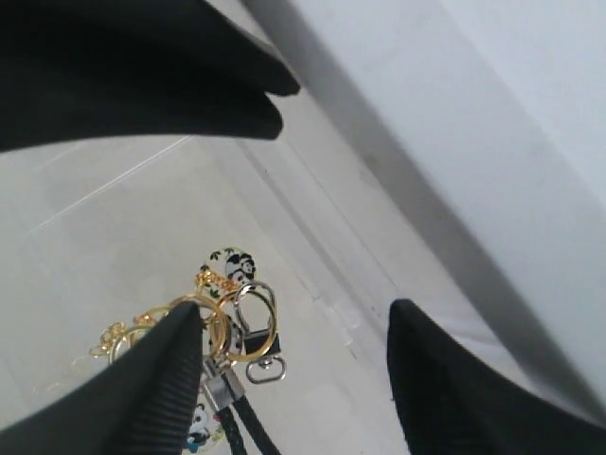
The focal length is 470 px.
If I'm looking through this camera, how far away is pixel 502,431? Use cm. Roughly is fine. 6 cm
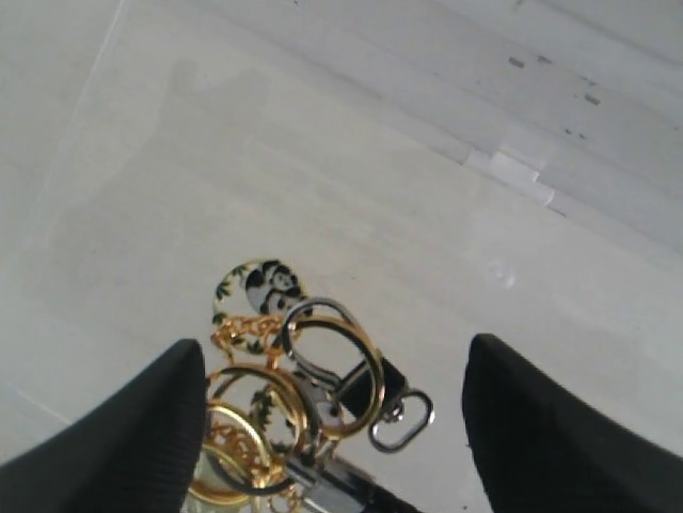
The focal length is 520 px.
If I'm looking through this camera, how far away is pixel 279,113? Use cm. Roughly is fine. 22 cm
